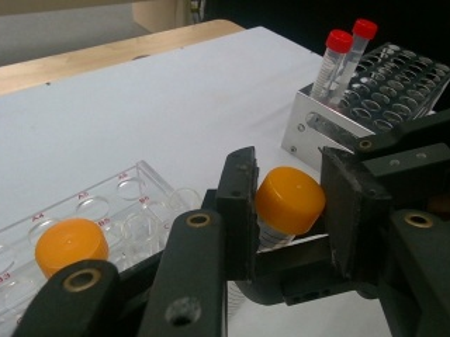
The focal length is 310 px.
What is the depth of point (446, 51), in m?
0.814
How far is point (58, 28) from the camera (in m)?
1.871
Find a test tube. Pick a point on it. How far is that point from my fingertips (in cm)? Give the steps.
Where the fingertips would meet: at (284, 173), depth ≈ 11.2 cm
Test tube: at (339, 42), depth ≈ 25.7 cm
Ahead = object depth - fingertip depth = 25.7 - 11.2 = 14.5 cm
Right of the fingertips ≈ 6.0 cm
Down from the fingertips ≈ -10.8 cm
Straight-line distance = √(ahead² + right² + down²) = √(14.5² + 6.0² + (-10.8)²) = 19.0 cm
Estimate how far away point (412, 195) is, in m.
0.126
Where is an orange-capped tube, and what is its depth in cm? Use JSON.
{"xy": [72, 242], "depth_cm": 10.2}
